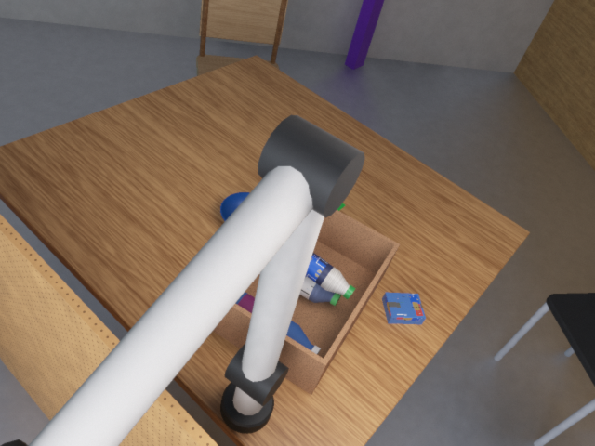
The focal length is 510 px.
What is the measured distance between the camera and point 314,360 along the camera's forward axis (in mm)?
935

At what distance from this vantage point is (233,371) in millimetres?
838

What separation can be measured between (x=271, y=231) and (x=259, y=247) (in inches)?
0.73

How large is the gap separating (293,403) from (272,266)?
48.8 cm

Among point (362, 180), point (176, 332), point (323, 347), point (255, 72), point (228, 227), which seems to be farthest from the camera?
point (255, 72)

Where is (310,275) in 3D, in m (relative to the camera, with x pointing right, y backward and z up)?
(0.027, -1.092, -0.112)

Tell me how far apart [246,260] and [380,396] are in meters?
0.697

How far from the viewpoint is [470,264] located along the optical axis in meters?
1.358

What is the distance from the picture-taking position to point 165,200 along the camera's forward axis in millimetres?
1294

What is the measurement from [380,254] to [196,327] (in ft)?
2.714

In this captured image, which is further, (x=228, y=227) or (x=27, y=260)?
(x=27, y=260)

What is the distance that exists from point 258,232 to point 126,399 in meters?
0.177

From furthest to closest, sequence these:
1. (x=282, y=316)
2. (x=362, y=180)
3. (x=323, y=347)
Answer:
(x=362, y=180)
(x=323, y=347)
(x=282, y=316)

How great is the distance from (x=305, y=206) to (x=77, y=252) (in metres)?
0.817

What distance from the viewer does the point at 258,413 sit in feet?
3.045

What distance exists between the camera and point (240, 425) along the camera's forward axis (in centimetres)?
90.9

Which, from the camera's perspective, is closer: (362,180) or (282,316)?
(282,316)

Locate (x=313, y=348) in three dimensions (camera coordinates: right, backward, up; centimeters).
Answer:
(3.3, -102.6, -25.3)

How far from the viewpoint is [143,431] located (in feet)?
3.120

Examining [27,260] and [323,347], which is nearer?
[27,260]

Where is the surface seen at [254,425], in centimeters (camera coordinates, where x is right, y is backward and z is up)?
(-7.7, -91.3, -36.2)

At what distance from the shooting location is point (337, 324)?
113.5 centimetres

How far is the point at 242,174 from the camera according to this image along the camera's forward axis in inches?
55.95
